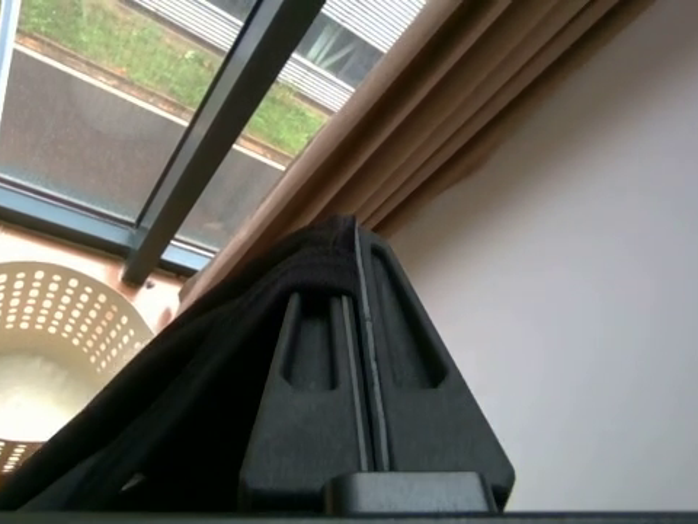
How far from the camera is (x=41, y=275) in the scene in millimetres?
907

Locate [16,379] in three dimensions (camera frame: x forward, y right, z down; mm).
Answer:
(1057, -796, 281)

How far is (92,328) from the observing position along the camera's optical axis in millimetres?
1006

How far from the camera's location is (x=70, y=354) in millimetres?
1051

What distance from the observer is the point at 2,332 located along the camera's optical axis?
0.969 m

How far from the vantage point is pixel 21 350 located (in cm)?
103.1

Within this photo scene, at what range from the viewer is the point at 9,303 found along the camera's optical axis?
0.913 metres

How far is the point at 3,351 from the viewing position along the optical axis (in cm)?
102.4

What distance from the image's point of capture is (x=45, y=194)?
125.5cm

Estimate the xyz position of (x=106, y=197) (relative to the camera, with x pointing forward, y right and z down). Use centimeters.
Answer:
(130.1, -69.8, -18.7)

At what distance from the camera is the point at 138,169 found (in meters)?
1.226
